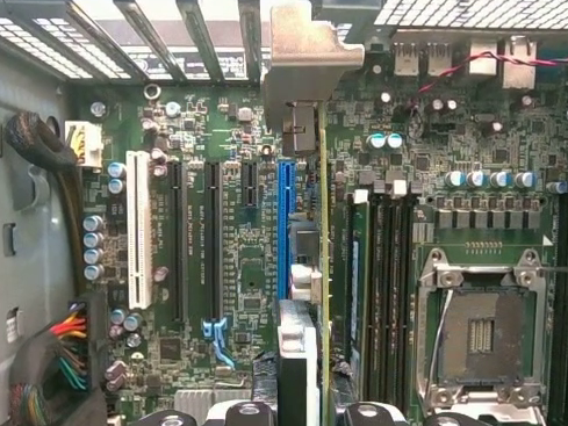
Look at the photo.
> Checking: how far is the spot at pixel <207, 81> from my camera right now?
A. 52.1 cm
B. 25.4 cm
B
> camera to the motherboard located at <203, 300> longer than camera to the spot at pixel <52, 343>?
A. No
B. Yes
B
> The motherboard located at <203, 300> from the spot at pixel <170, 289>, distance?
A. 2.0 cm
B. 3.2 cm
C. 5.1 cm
A
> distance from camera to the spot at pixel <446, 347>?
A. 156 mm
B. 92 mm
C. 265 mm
C
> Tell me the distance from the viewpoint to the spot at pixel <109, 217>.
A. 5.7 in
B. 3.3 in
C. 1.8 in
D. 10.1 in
D
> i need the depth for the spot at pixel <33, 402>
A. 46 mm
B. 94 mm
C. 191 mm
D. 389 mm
C
